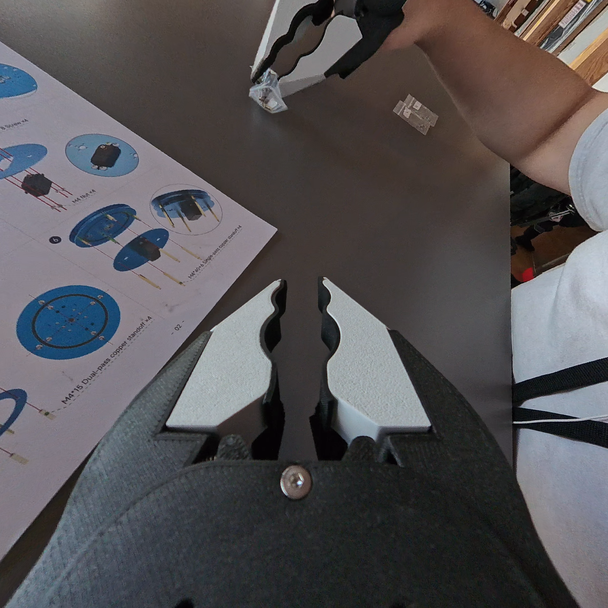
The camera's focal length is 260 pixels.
### What's the depth of the point at (x=498, y=225) in this frame?
34.7 cm.

### When you look at this picture and think about how far things are from the camera, which would you say is nearer, the point at (x=38, y=163) or the point at (x=536, y=68)?
The point at (x=38, y=163).

### the point at (x=35, y=379) further from lens than the point at (x=180, y=109)
Write 1 for yes and 0 for no.
0

